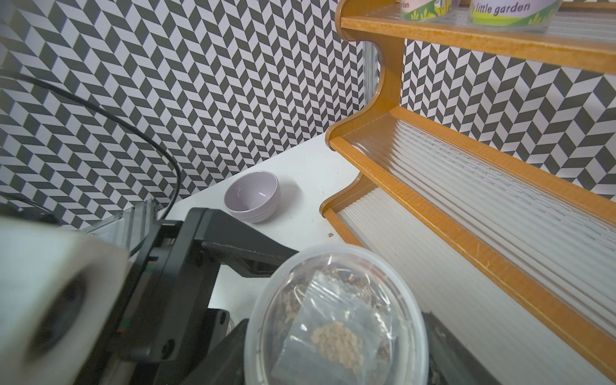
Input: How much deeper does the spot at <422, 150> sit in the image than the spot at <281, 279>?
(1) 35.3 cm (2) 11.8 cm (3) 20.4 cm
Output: 3
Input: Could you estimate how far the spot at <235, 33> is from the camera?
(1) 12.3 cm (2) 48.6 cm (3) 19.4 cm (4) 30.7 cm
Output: 2
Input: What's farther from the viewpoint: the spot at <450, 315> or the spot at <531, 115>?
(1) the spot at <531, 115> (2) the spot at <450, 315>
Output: 1
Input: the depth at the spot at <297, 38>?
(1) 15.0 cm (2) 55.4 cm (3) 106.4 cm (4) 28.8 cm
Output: 2
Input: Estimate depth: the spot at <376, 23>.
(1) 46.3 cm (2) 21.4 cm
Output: 2
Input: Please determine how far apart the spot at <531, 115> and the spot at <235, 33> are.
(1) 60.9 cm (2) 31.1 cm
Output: 1
